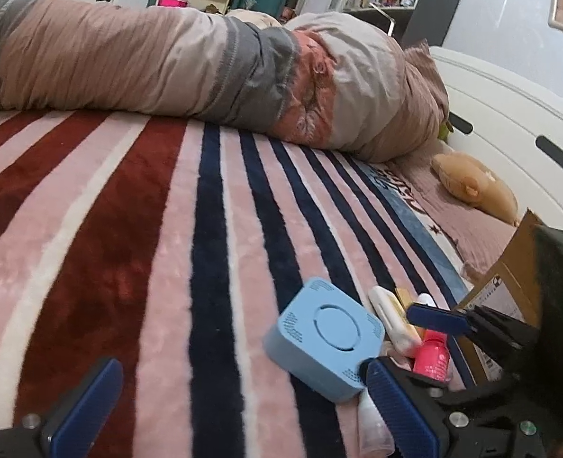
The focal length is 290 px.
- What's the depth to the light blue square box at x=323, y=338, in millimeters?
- 190 millimeters
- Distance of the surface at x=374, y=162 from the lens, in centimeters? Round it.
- 76 centimeters
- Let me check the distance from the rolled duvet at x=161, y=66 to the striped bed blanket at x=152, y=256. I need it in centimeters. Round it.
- 38 centimeters
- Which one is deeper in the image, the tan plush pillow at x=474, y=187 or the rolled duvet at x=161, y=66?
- the tan plush pillow
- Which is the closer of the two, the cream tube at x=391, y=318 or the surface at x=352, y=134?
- the cream tube at x=391, y=318
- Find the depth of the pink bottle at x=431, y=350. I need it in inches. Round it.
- 8 inches
